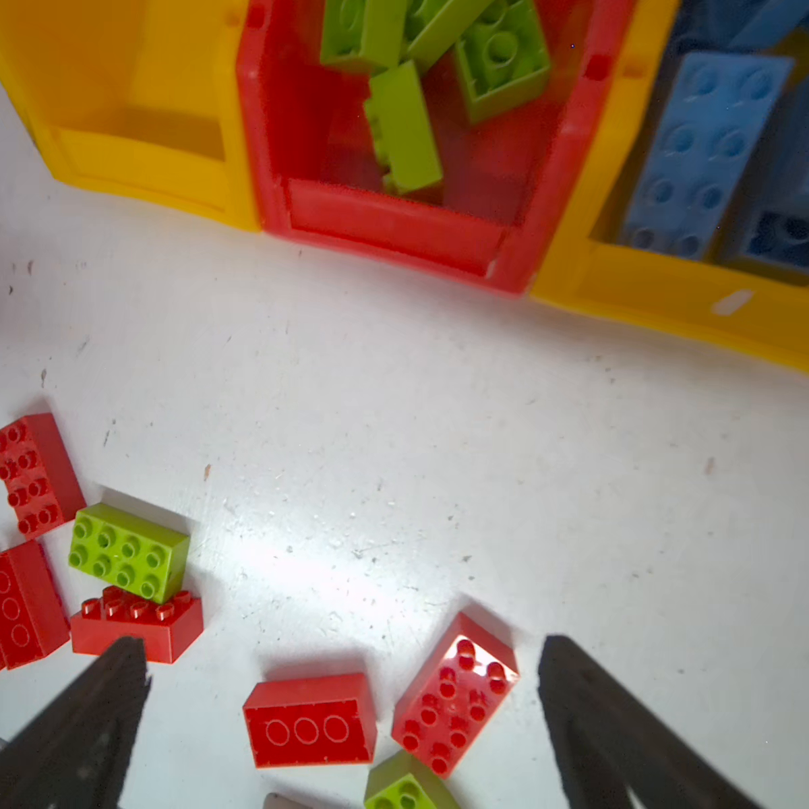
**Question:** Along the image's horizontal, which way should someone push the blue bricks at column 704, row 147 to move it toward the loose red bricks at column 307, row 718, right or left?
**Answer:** left

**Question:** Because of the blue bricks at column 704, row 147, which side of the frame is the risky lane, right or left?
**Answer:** right

